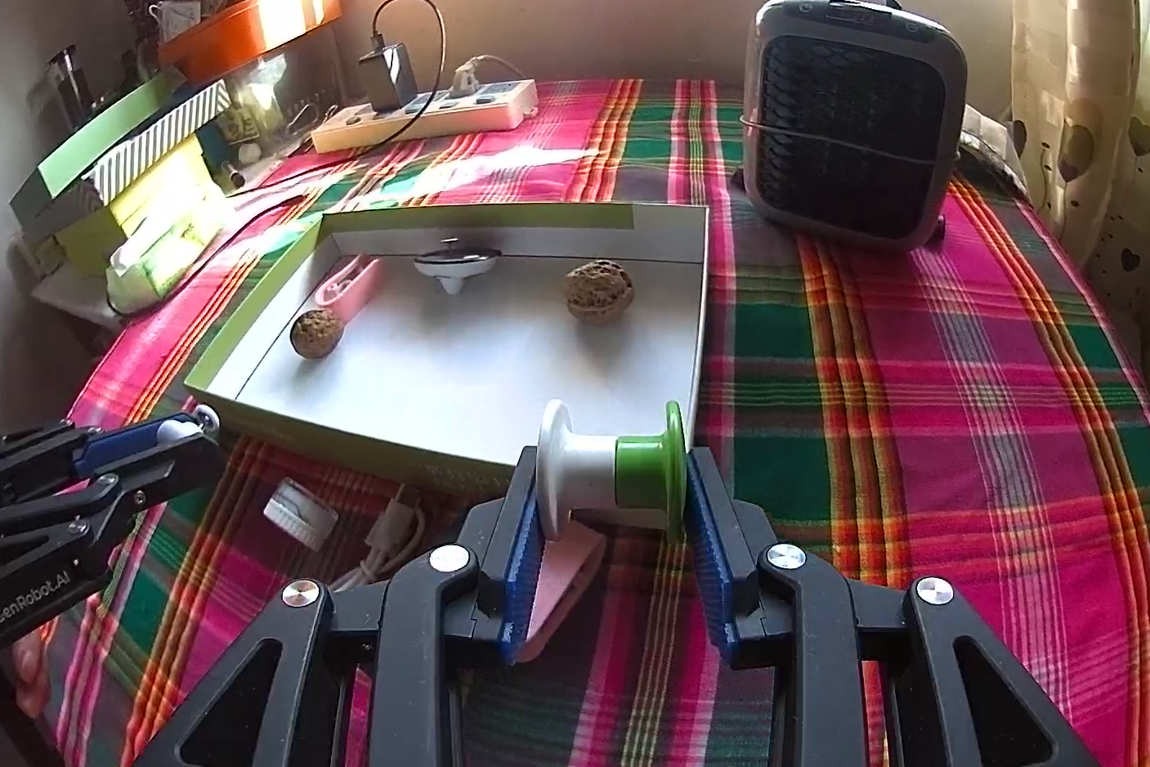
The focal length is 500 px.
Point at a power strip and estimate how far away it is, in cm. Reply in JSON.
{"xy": [498, 105], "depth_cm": 41.0}
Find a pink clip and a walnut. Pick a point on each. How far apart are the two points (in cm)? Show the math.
Pink clip: at (349, 290), depth ≈ 24.8 cm
Walnut: at (598, 290), depth ≈ 21.5 cm
Offset in the image plane ≈ 13.8 cm
Depth offset = 24.8 - 21.5 = 3.3 cm
Straight-line distance = √(offset in the image plane² + depth offset²) = √(13.8² + 3.3²) = 14.2 cm
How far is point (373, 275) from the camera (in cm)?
26.3
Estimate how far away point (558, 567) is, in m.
0.136
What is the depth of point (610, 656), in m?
0.134
